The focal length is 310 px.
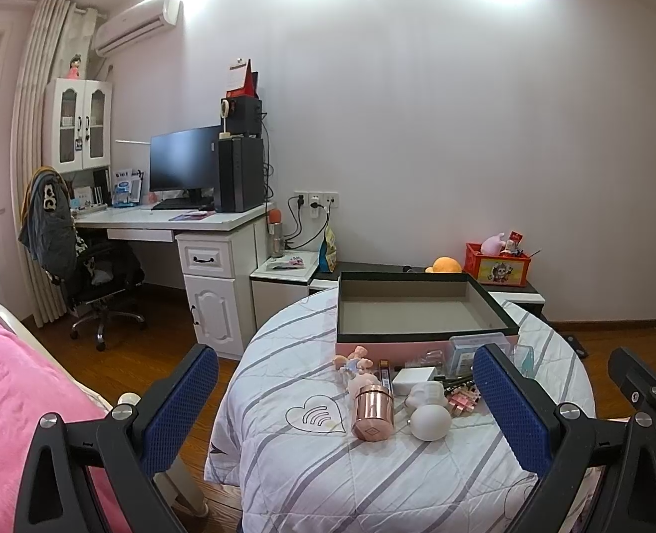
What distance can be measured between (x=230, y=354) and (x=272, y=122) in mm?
1283

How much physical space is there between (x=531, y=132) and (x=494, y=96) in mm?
287

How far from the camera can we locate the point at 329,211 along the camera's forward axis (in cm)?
168.3

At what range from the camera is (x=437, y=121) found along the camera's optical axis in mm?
1420

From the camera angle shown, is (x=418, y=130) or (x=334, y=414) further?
(x=418, y=130)

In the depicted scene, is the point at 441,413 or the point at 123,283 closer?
the point at 441,413

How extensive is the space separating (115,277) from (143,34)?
1.764 meters

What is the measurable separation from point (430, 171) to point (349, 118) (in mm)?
519

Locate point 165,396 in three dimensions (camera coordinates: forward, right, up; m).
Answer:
(0.076, -0.049, -0.039)

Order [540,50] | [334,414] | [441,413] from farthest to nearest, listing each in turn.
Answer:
1. [540,50]
2. [334,414]
3. [441,413]

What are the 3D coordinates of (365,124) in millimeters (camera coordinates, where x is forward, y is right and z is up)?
(1501, 193, 753)

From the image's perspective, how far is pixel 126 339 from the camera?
157.7cm

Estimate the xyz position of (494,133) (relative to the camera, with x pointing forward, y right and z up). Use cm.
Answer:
(137.1, 89.0, 71.3)

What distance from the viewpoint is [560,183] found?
1359 mm

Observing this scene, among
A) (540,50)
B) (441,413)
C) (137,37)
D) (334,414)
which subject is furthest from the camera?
(137,37)

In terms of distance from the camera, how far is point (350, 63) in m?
1.398

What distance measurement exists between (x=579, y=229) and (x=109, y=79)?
358.9 centimetres

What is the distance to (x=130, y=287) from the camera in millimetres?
1595

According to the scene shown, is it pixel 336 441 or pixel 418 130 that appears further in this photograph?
pixel 418 130

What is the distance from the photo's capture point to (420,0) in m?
1.188

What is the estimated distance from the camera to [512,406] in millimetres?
74

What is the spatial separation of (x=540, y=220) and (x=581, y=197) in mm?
347

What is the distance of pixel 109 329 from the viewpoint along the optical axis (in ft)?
5.389
